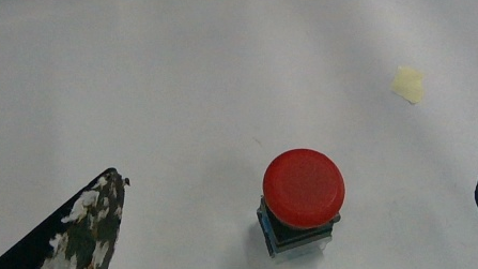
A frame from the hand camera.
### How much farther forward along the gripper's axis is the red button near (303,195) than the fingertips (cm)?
About 6.6 cm, forward only.

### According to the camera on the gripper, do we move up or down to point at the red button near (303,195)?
The gripper should go down.

